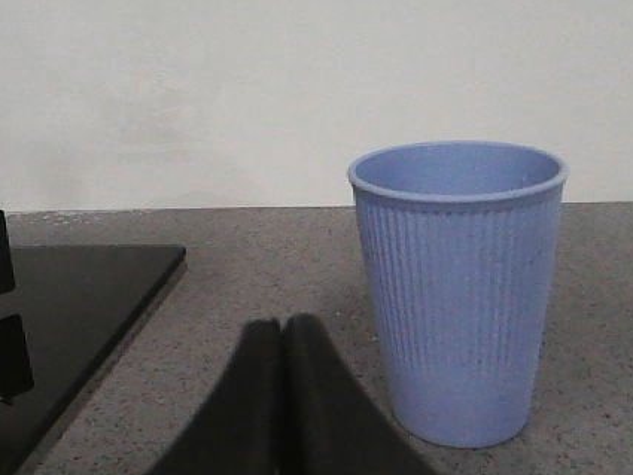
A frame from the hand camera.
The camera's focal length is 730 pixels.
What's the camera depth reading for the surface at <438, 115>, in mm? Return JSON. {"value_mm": 545}
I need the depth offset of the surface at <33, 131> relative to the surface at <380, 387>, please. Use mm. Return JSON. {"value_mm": 244}
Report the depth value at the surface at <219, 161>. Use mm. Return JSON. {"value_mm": 576}
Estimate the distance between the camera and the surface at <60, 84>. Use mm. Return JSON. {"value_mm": 565}
